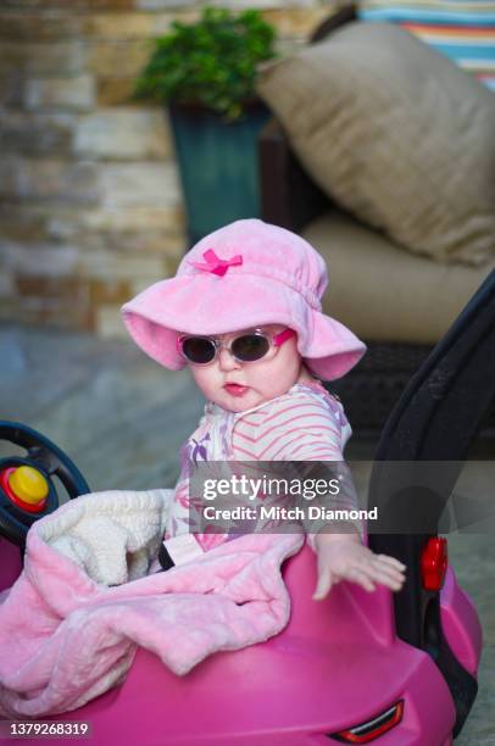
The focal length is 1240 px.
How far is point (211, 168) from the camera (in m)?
3.379
